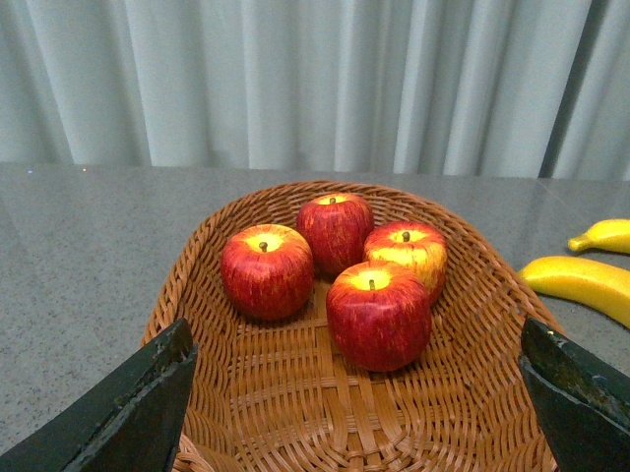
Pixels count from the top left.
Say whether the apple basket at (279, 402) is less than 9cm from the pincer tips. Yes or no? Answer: no
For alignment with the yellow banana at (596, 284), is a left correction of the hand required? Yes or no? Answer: no
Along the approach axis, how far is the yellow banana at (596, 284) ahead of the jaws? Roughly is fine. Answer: 19cm
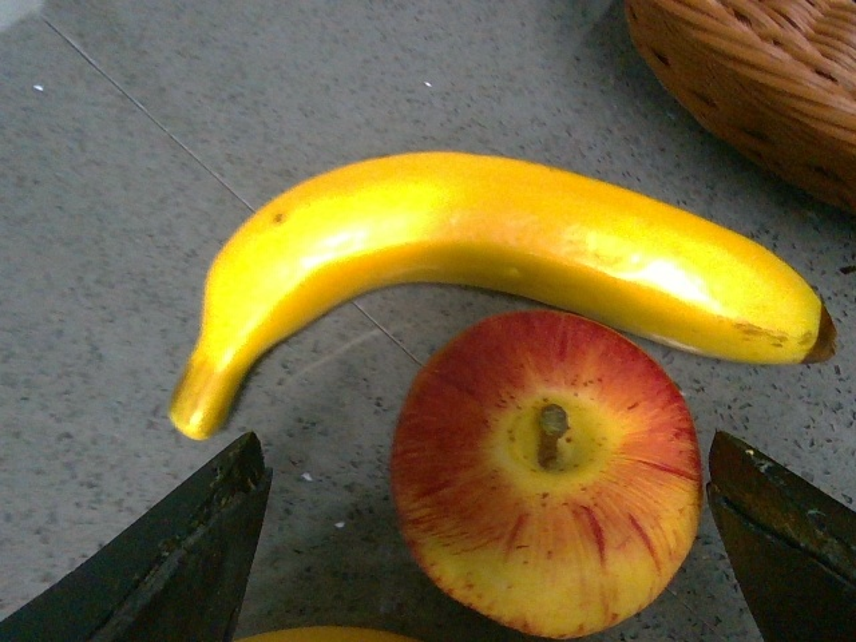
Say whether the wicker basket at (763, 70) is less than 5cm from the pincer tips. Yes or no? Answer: no
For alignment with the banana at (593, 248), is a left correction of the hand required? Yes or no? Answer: no
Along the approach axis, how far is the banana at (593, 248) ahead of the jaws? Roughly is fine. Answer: 6cm
